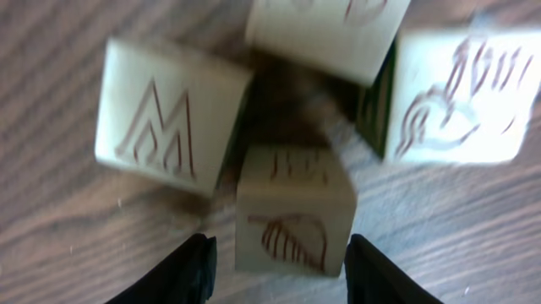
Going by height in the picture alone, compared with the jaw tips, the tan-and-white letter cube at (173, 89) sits higher.
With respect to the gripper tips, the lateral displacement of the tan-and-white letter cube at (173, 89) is 0.020m to the left.
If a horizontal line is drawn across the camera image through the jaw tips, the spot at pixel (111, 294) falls below it.
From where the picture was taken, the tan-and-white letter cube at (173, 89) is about 0.060m away.
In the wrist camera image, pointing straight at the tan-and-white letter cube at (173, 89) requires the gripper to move up.
